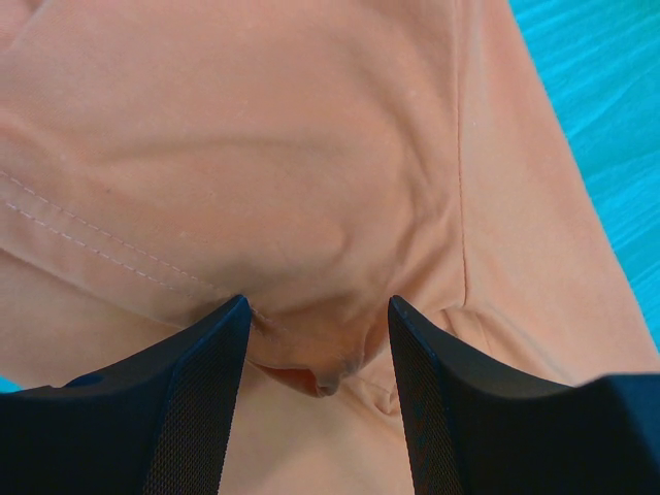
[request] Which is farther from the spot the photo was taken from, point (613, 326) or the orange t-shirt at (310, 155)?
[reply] point (613, 326)
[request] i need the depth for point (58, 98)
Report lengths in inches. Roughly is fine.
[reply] 5
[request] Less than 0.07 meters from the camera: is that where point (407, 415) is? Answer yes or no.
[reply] no
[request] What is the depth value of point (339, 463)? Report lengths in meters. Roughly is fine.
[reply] 0.17
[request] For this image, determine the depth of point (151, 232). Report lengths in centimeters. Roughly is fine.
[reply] 13
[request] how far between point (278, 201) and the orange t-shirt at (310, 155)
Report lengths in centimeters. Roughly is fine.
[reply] 2
